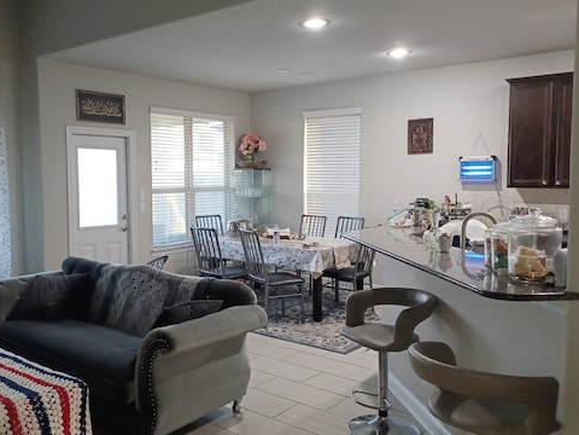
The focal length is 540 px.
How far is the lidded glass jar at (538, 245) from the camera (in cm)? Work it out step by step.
Opposite edges: (534, 209), (534, 282)
Physical size ≈ 30.5 cm
Size in pixels = 282 − 209 = 73 px
Distance from the camera = focal length × physical size / size in pixels = 540 × 30.5 / 73 = 225.6 cm
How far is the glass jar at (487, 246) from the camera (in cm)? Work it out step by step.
Opposite edges: (487, 228), (488, 268)
Physical size ≈ 17.8 cm
Size in pixels = √((488 − 487)² + (268 − 228)²) = 40 px
Distance from the camera = focal length × physical size / size in pixels = 540 × 17.8 / 40 = 240.3 cm
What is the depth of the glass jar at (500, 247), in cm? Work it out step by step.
Opposite edges: (500, 222), (499, 272)
Physical size ≈ 21.5 cm
Size in pixels = √((500 − 499)² + (272 − 222)²) = 50 px
Distance from the camera = focal length × physical size / size in pixels = 540 × 21.5 / 50 = 232.2 cm
